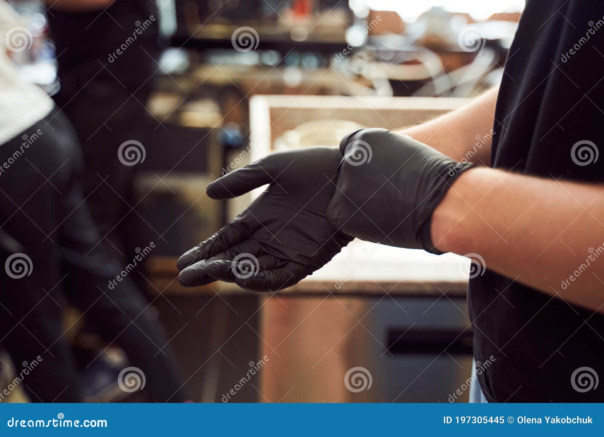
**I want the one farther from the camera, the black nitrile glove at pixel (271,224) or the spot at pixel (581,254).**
the black nitrile glove at pixel (271,224)

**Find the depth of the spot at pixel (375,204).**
48.4 centimeters

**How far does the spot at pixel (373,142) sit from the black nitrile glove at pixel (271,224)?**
10.7 centimeters

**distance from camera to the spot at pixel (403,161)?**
48.6 centimeters

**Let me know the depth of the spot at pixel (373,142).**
50.2 centimeters

